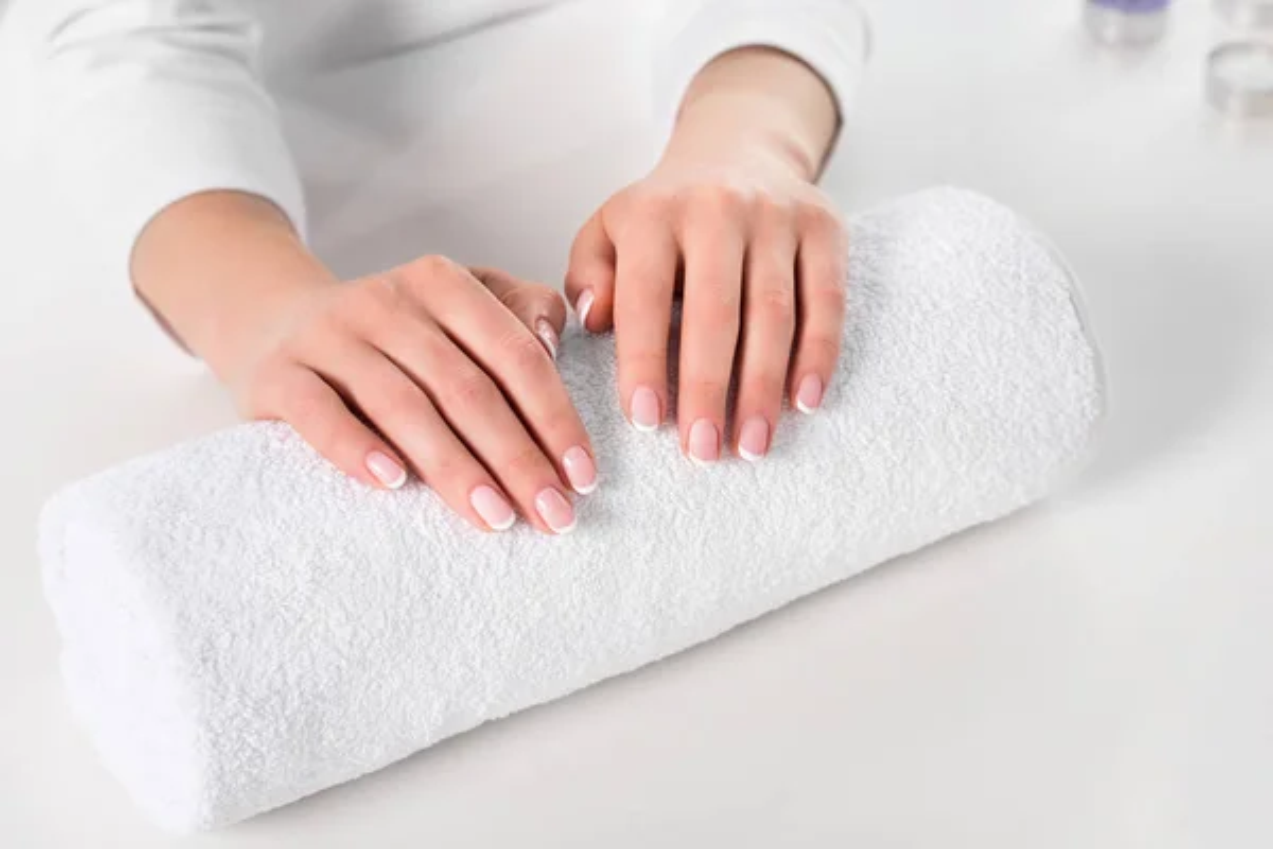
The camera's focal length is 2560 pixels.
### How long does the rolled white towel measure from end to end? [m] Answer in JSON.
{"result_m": 0.370}

